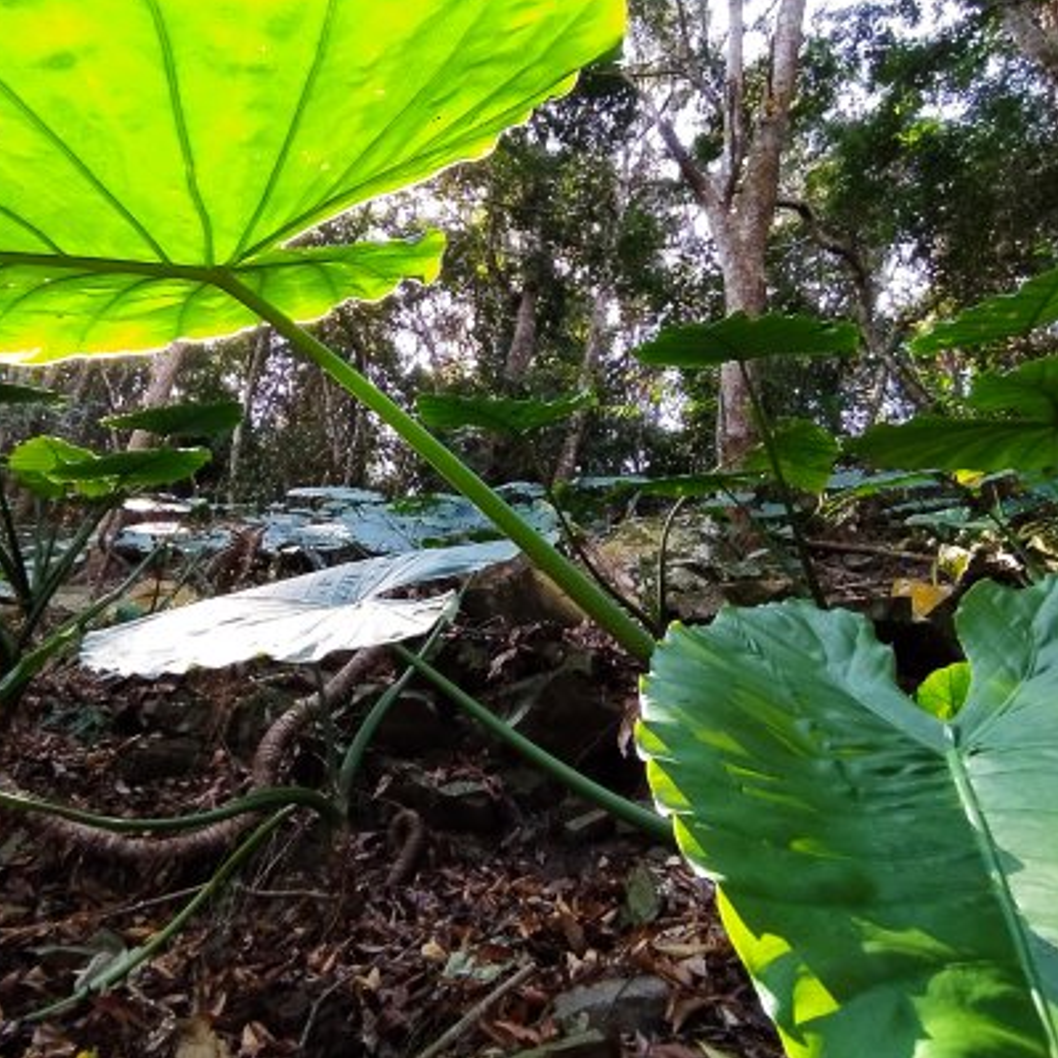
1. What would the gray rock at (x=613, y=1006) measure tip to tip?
11.4 cm.
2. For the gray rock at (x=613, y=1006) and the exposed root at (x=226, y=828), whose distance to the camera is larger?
The exposed root.
